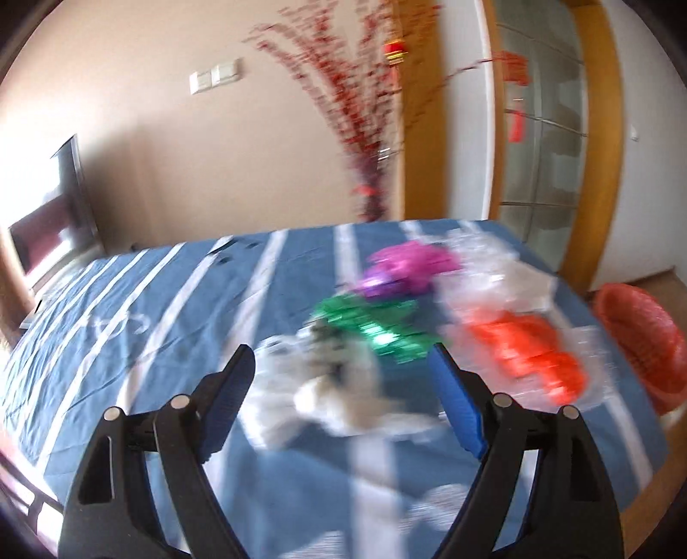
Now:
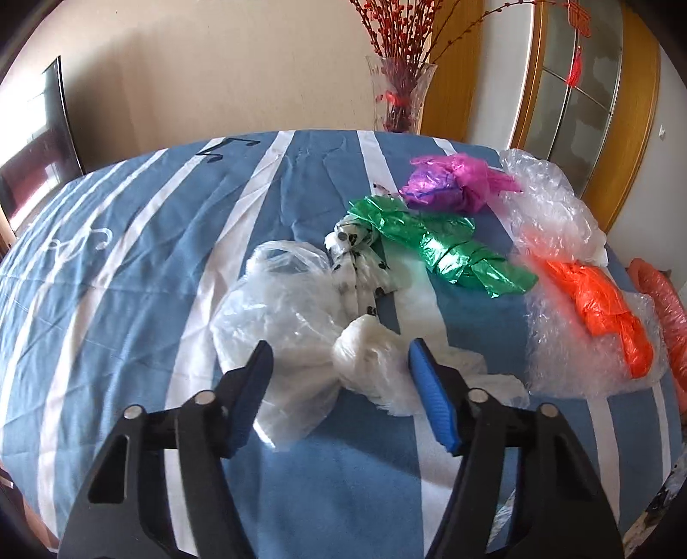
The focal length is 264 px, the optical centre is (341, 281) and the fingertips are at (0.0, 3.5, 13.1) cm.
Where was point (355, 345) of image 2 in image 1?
[308, 395]
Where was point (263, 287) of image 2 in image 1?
[265, 362]
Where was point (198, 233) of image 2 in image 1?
[217, 327]
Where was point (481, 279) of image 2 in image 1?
[405, 349]
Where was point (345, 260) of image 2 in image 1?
[315, 345]
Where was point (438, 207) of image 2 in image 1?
[385, 297]
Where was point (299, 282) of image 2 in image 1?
[286, 359]
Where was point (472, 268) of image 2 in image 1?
[400, 342]
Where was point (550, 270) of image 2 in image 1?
[479, 330]
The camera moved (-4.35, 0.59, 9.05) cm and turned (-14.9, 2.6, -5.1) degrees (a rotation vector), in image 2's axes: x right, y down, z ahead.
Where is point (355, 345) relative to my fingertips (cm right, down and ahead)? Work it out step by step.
In image 1: (308, 395)
Lens distortion: small
Corrected for the turn = (308, 395) rotated by (14.9, -2.6, 5.1) degrees = (292, 317)
Parallax in x = 292 - 355 = -63 px
Pixels from centre = 292 - 341 = -49 px
Depth = (focal length · move right - pixels from centre · move ahead) / parallax = (264 · (-4.35) - (-49) · 9.05) / (-63) = (-1148.4 - (-443.45)) / (-63) = -704.95 / (-63) = 11.2 cm
Right of the camera = (x - centre x) · depth / focal length = (355 - 341) · 11.2 / 264 = 0.6 cm
Down from the camera = (y - centre y) · depth / focal length = (345 - 281) · 11.2 / 264 = 2.7 cm
Offset = (right, down, depth) - fingertips = (0.6, 2.7, 11.2) - (0.0, 3.5, 13.1) = (0.6, -0.8, -1.9) cm
Is that point where the fingertips would close? maybe
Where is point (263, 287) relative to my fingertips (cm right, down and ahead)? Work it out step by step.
In image 1: (265, 362)
Lens distortion: too large to triangulate
Depth ≈ 13.9 cm
Right of the camera = (x - centre x) · depth / focal length = (263 - 341) · 13.9 / 264 = -4.1 cm
Down from the camera = (y - centre y) · depth / focal length = (287 - 281) · 13.9 / 264 = 0.3 cm
Offset = (right, down, depth) - fingertips = (-4.1, 0.3, 13.9) - (0.0, 3.5, 13.1) = (-4.1, -3.2, 0.8) cm
Is that point where the fingertips would close? no
